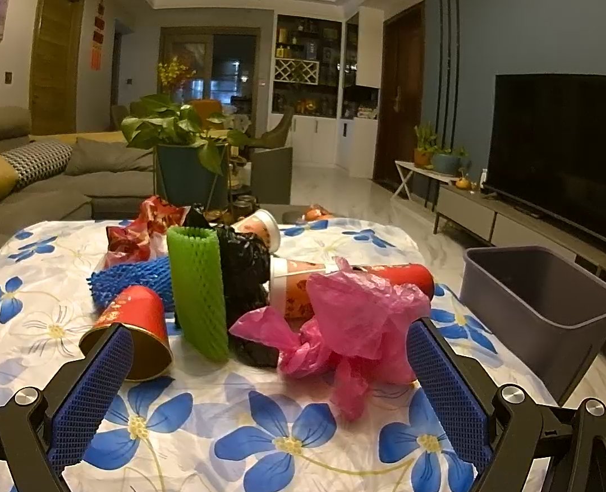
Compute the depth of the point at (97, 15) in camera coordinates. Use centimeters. The estimated depth of the point at (97, 15) from the camera is 279 cm.
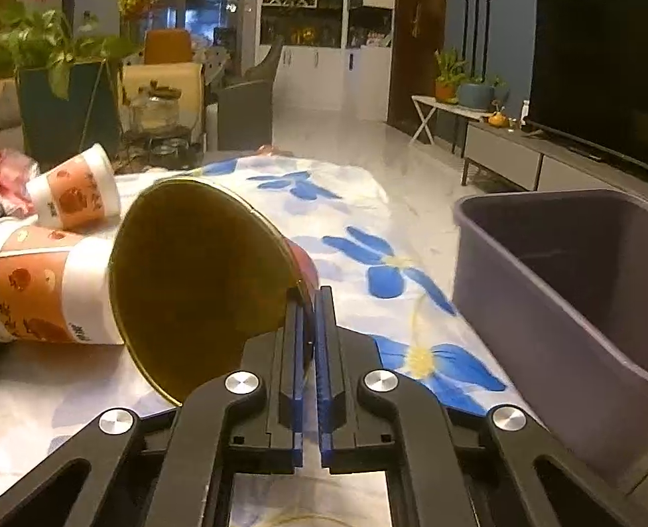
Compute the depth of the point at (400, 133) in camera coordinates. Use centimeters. The estimated depth of the point at (400, 133) from the camera is 372 cm.
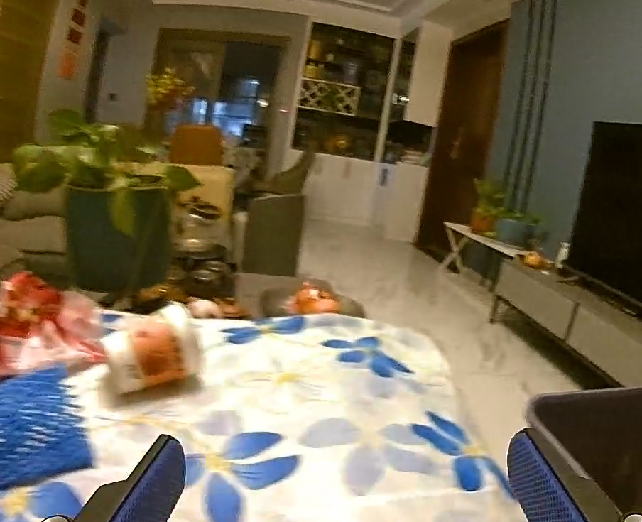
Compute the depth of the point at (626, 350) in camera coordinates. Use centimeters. The estimated depth of the point at (626, 350) from the camera is 133 cm.
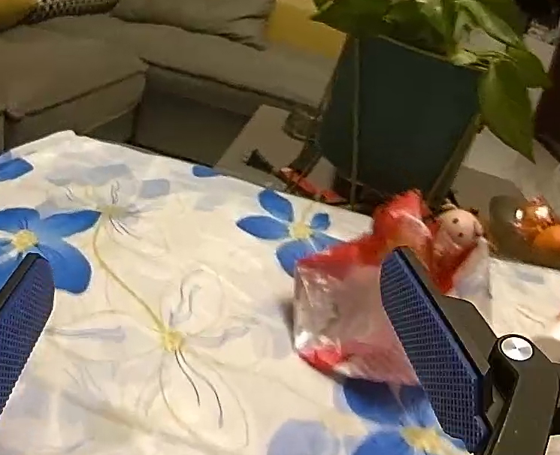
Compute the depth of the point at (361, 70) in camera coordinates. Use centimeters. The estimated depth of the point at (361, 70) from the camera is 44 cm.
